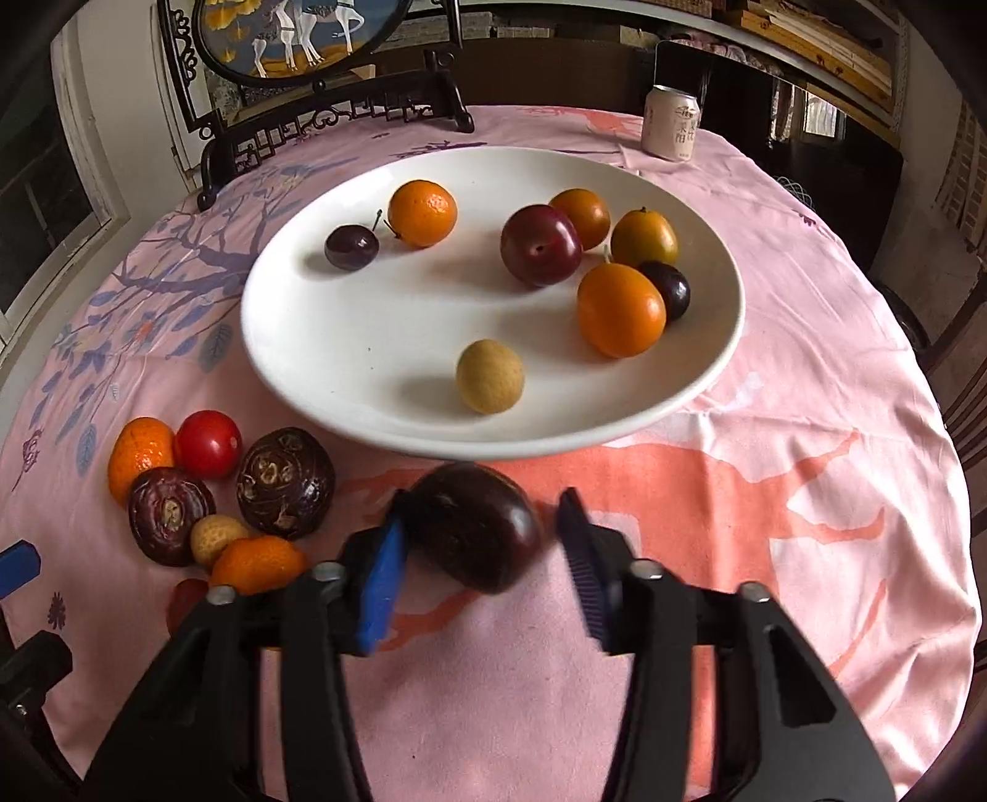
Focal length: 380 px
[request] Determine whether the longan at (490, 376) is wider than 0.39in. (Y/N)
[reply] Y.
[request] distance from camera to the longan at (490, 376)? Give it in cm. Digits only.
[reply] 12.9
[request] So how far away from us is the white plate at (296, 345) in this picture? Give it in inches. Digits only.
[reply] 6.1
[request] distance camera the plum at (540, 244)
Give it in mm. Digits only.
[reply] 159
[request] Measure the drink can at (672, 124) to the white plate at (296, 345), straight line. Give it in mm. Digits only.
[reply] 431
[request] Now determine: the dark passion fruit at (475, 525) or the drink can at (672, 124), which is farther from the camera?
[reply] drink can
